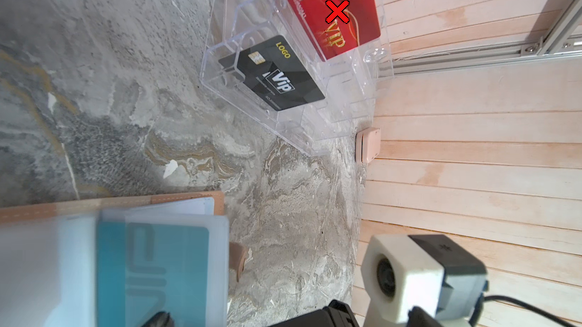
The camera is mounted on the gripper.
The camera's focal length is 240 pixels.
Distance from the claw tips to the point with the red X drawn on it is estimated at 19.3 cm.
